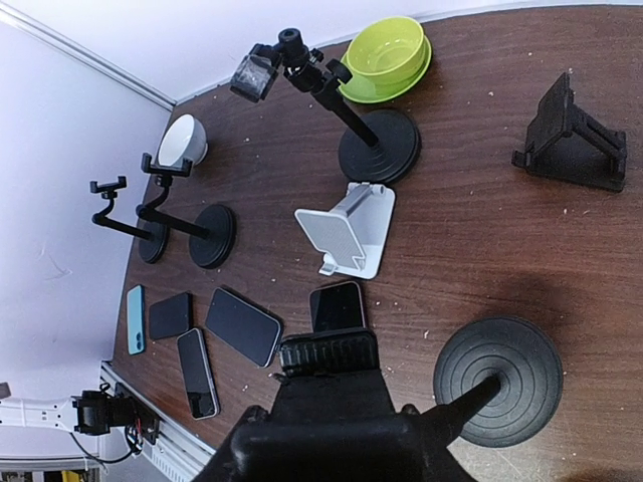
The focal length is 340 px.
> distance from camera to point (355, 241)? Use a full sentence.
From where the picture was taken, point (355, 241) is about 338 mm away.
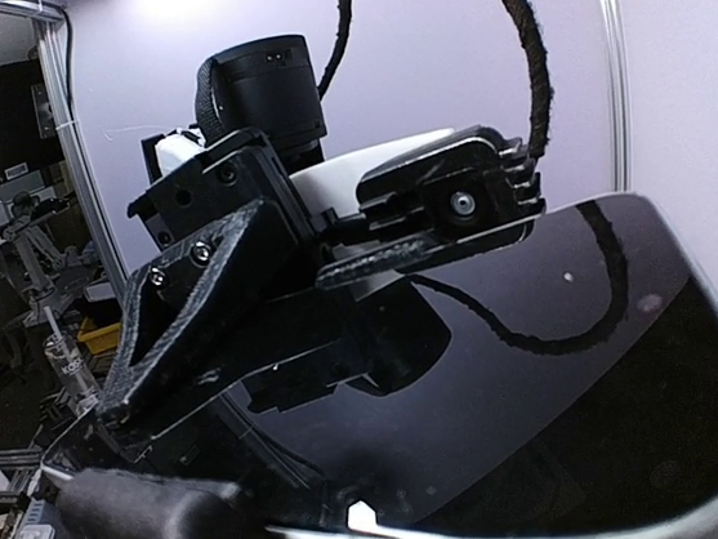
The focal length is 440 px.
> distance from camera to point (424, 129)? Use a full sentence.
From where the picture was taken, point (424, 129) is about 718 mm away.
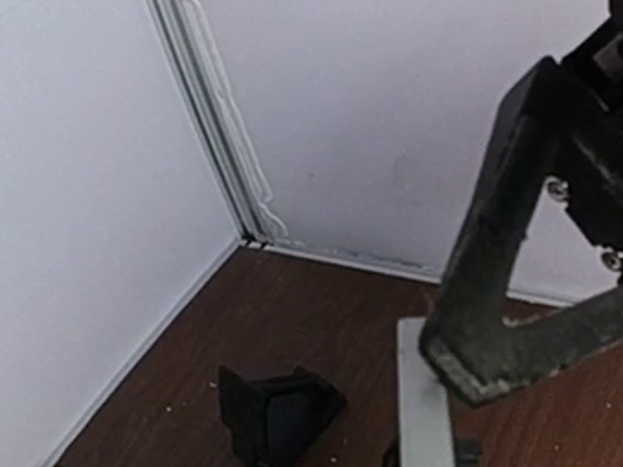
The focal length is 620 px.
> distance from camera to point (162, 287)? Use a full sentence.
From where the picture was taken, point (162, 287) is about 818 mm away.
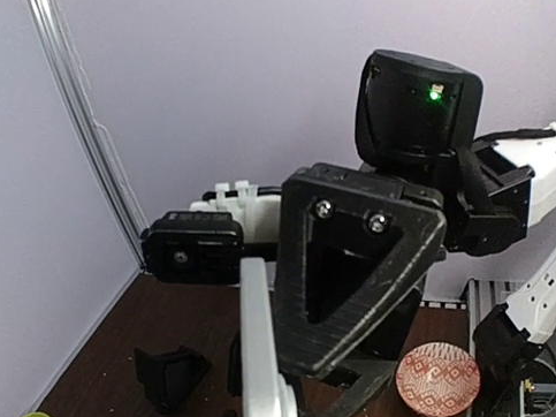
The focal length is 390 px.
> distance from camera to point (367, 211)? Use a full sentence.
From where the picture was taken, point (367, 211) is about 142 mm away.
